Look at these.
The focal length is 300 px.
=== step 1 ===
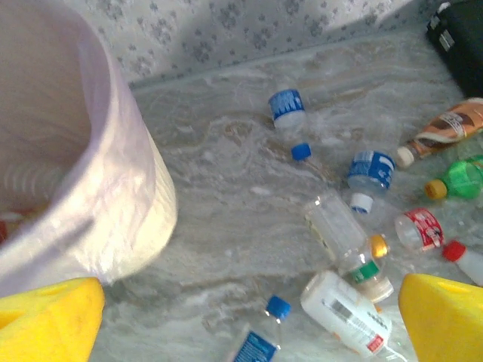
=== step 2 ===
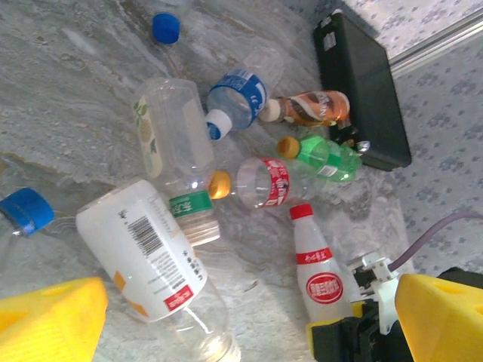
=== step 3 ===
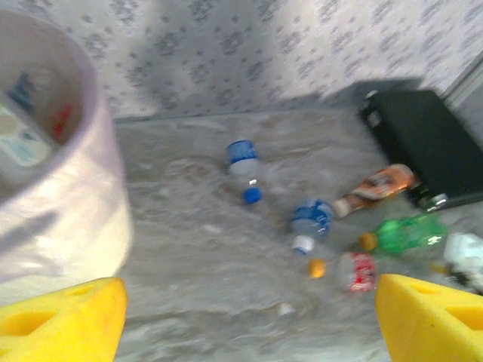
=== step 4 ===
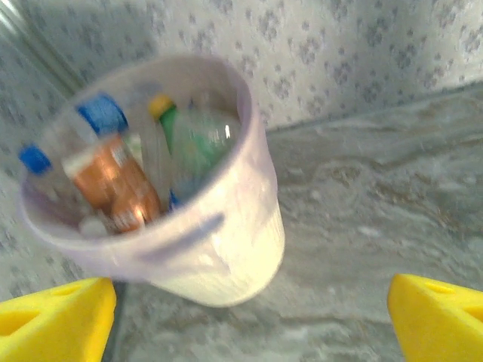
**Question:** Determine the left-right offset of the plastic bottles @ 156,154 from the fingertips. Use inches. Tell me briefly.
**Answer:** Approximately 4.1 inches left.

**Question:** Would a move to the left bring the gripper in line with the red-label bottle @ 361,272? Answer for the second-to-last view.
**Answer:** no

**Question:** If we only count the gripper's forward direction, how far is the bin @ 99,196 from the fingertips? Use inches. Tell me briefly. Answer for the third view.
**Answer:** 6.1 inches from the fingertips.

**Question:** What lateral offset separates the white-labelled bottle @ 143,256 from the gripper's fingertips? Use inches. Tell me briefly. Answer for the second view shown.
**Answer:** For the white-labelled bottle @ 143,256: 3.1 inches left.

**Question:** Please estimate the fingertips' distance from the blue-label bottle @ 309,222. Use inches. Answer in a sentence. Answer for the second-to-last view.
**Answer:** The gap is 16.2 inches.

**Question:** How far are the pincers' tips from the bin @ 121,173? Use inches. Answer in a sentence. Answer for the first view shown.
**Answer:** Distance is 6.2 inches.

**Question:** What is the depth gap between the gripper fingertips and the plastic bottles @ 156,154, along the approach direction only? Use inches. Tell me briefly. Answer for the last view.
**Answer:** 9.7 inches forward.

